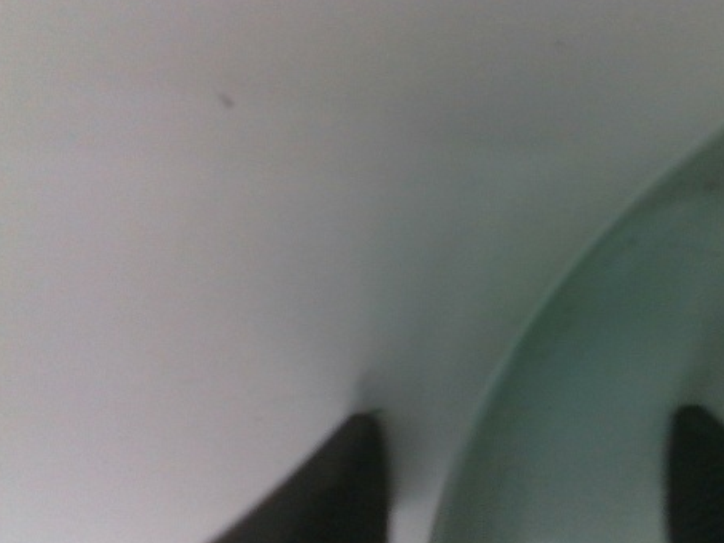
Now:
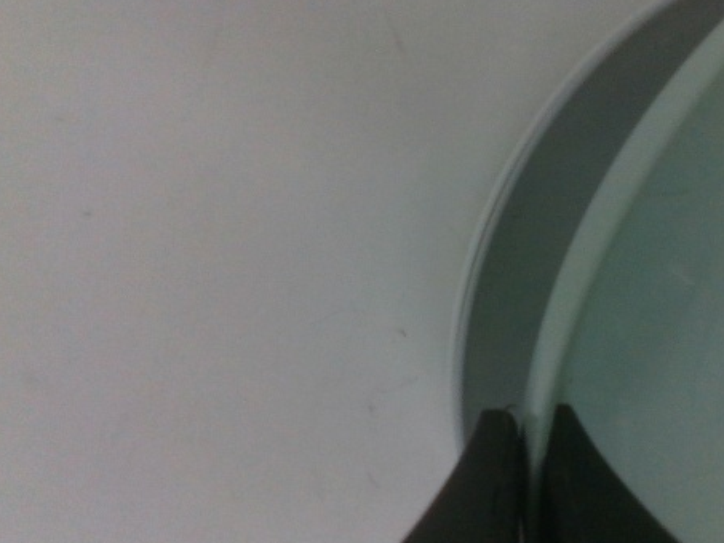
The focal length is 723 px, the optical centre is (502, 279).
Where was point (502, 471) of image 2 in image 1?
on the gripper
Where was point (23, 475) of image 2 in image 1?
out of view
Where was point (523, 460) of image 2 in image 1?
on the gripper
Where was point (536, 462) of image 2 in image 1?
on the gripper
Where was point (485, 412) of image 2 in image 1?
on the gripper
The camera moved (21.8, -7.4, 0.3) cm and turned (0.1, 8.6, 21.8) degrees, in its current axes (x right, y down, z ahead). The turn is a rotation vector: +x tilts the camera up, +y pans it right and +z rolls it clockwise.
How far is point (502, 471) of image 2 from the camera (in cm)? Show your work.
Same point in image 1: it moves with the camera, so can't triangulate
Depth by eye: about 9.5 cm
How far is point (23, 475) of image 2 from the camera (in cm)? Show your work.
Same point in image 1: out of view, so can't triangulate
Depth by eye: about 15.5 cm
